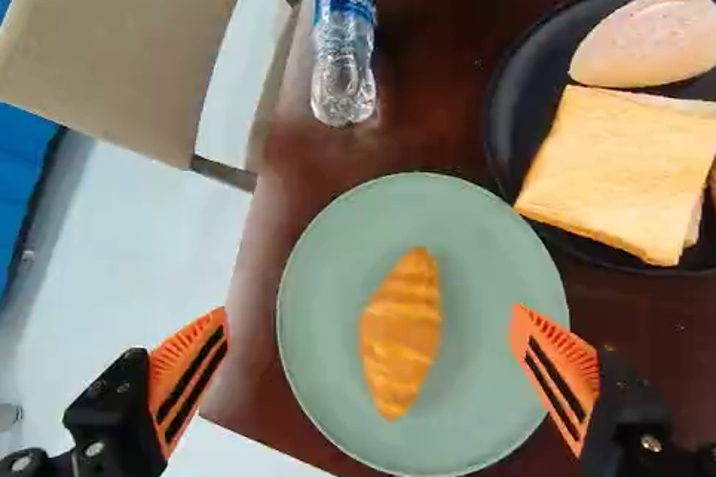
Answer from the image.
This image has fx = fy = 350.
The round pale-green plate at (x=489, y=266) — how wide is it in reality, in inches? Round it. Number only.
10

Tell me the distance between the camera and the dark wooden tabletop. Report lengths in inches. Round it. Number only.
14

how far the dark wooden tabletop from the round pale-green plate at (x=489, y=266)
Report lengths in inches. Round it. Number only.
8

